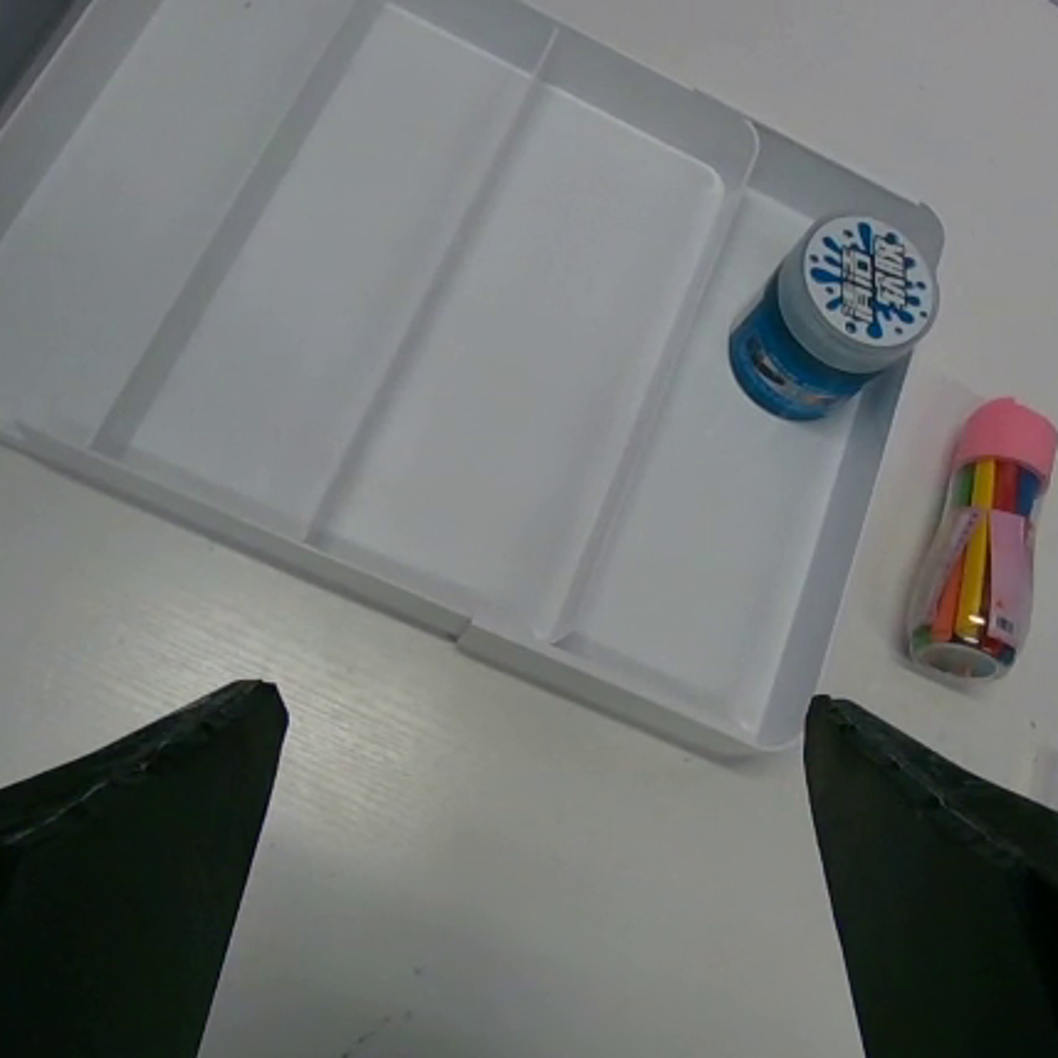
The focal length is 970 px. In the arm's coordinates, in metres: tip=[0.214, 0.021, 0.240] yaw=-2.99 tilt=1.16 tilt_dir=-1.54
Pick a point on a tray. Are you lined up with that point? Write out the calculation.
Tray: at (369, 285)
Where the gripper would land if lowered vertically: (396, 798)
Gap right in the image ~ -0.024 m
Gap up in the image ~ 0.211 m
Image right, in the arm's axes = (cos(yaw), sin(yaw)) = (cos(-2.99), sin(-2.99)) = (-0.989, -0.151)
Image up, in the arm's axes = (-sin(yaw), cos(yaw)) = (0.151, -0.989)
Move = gap right * image right + gap up * image up = -0.024 * (-0.989, -0.151) + 0.211 * (0.151, -0.989) = (0.056, -0.205) m
Goal = tip + move = (0.214, 0.021) + (0.056, -0.205) = (0.270, -0.184) m
Length of the move = sqrt(0.056**2 + (-0.205)**2) = 0.213 m
Lined up (within 0.02 m)? 0.213 >= 0.02, so no
